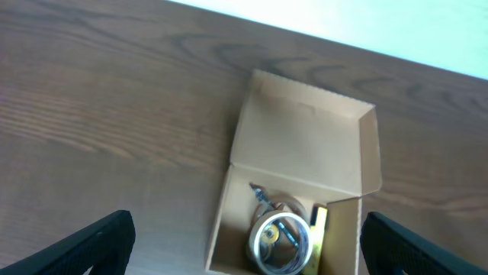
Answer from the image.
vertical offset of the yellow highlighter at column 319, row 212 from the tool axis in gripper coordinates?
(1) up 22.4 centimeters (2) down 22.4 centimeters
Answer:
2
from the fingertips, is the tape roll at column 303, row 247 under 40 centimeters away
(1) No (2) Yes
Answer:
2
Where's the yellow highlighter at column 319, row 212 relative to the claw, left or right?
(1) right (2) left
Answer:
1
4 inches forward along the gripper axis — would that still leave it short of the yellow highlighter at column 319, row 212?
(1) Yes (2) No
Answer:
1
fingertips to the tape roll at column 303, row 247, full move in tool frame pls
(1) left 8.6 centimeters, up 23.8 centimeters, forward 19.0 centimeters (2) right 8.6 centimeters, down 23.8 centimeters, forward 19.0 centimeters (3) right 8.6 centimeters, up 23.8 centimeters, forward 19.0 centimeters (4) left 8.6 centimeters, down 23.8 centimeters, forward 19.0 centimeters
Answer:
2
